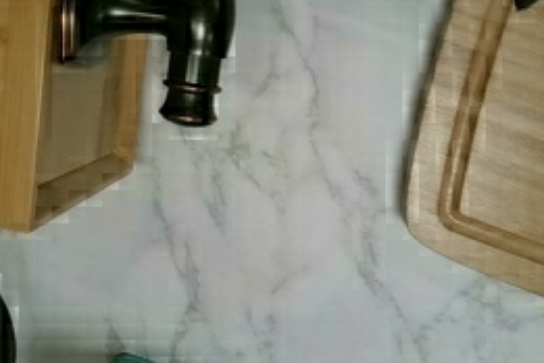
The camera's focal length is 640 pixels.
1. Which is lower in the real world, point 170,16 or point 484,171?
Point 484,171 is lower.
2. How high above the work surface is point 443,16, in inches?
It's 0.0 inches up.
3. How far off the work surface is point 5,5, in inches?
It's 5.1 inches up.
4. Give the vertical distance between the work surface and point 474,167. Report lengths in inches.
Its height is 0.6 inches.
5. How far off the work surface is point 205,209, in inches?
Its height is 0.0 inches.
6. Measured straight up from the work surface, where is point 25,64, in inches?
Its height is 5.1 inches.
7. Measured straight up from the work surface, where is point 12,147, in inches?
Its height is 5.1 inches.
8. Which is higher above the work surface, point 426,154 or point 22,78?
It's point 22,78.
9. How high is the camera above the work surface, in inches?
The camera is at 13.3 inches.
